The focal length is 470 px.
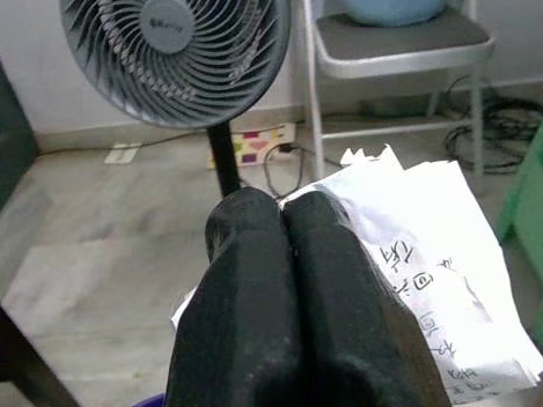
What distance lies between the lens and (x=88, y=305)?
105.2 cm

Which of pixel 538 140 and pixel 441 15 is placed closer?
pixel 538 140

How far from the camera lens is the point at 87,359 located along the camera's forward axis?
948 mm

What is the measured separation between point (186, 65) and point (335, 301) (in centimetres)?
50.2

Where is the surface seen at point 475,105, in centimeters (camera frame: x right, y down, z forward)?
(48.7, -23.4, 114.9)

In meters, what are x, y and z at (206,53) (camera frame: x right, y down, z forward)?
(-0.073, -0.166, 0.514)

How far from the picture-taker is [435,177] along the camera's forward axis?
10.4cm

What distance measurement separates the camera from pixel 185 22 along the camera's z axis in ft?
1.617

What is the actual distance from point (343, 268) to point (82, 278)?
1.159 m

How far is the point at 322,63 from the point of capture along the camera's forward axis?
40.27 inches

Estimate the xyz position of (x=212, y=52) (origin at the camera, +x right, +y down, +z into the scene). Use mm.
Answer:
(-66, -167, 514)

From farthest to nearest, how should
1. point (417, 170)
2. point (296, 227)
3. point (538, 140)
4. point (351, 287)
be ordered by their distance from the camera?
point (538, 140) > point (417, 170) > point (296, 227) > point (351, 287)

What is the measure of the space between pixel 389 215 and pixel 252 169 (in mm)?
1259

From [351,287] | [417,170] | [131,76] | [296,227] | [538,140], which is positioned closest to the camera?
[351,287]

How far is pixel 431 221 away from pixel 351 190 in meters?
0.018

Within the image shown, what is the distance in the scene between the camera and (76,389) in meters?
0.905

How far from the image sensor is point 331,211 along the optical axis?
8.9 cm

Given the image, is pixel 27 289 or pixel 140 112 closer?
pixel 140 112

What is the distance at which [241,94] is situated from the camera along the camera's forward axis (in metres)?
0.534

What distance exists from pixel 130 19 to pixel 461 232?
1.641 feet

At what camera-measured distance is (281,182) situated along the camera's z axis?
1.298 meters

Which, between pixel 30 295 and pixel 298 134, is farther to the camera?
pixel 298 134

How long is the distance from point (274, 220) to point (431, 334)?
0.137 feet
